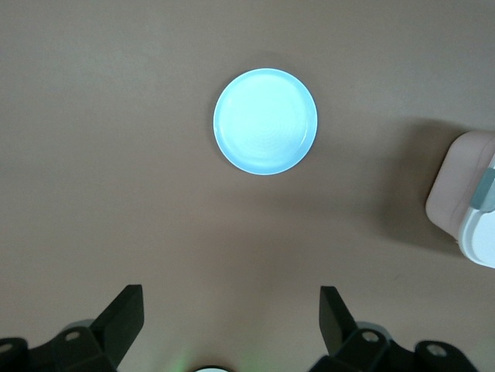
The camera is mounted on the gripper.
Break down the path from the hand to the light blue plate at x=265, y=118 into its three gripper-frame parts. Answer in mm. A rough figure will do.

Right by 38 mm, then up by 157 mm, then forward by 395 mm

